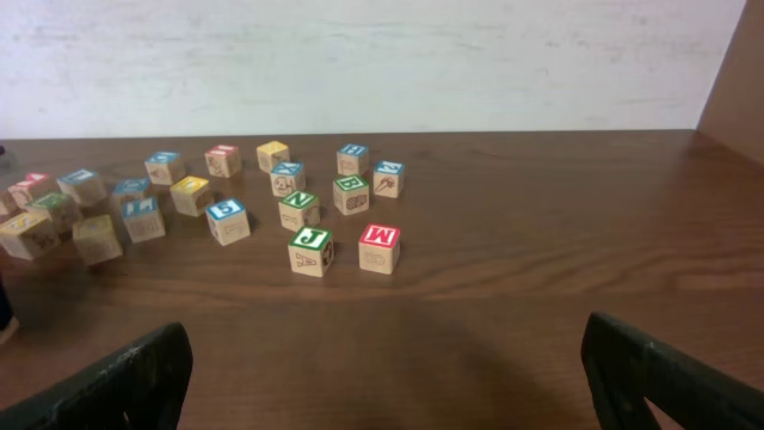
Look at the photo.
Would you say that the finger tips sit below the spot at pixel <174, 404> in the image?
no
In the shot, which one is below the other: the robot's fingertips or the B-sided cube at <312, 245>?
the robot's fingertips
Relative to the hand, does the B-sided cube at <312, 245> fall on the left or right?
left
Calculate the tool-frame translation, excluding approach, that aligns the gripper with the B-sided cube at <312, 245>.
57 millimeters to the left and 90 millimeters down
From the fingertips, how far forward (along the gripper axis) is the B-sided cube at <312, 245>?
214 millimeters
